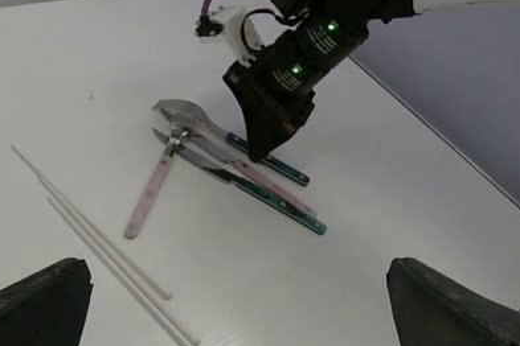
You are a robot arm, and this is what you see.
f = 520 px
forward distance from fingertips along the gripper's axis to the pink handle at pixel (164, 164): 31.7 cm
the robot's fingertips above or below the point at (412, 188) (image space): below
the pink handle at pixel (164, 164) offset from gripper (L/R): 9.5 cm to the left
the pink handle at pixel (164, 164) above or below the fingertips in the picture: above
